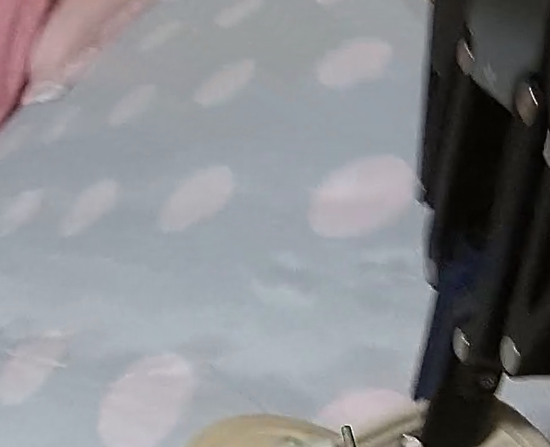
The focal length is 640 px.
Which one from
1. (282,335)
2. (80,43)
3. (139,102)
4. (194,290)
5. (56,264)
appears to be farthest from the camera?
(80,43)

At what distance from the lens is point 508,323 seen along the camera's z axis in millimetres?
119

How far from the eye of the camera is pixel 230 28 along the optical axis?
747 millimetres

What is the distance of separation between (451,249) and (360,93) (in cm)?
35.1

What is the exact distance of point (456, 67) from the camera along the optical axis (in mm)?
155

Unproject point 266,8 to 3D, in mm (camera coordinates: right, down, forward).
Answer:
(-17, -258, 737)

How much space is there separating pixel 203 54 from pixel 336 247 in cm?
42.4

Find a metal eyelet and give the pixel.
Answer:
[411, 446]

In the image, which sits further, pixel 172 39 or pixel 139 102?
pixel 172 39

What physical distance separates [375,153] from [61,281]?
0.286 m

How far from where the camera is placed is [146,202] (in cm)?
54.1

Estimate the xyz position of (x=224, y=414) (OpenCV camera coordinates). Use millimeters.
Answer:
(-29, 102, 335)

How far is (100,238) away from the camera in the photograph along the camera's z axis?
54.4 cm

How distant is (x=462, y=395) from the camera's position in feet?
0.522

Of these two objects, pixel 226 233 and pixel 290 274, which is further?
pixel 226 233

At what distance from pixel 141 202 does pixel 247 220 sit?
14.1 cm

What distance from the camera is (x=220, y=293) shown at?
16.07 inches

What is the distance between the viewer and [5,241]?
26.08 inches
